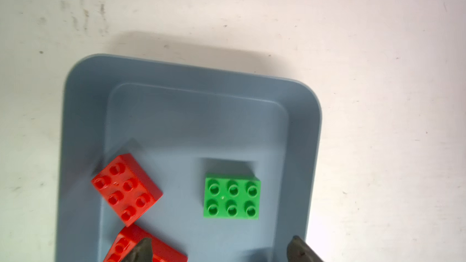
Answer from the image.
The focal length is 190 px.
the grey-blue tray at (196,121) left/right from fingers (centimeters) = 2.4 to the left
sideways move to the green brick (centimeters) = 0.8 to the right
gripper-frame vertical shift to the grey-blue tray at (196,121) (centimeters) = 2.5 up
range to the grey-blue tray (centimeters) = 17.4
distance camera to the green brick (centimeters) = 15.9
